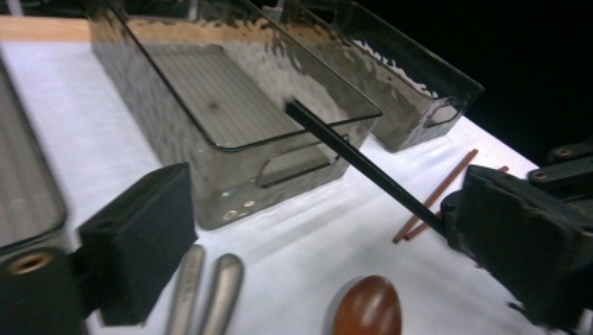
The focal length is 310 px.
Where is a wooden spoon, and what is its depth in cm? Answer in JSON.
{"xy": [369, 309], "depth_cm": 18.3}
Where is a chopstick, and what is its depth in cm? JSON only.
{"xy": [409, 224], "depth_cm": 27.8}
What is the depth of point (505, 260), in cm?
7.1
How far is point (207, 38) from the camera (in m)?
0.390
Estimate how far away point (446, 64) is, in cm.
42.2
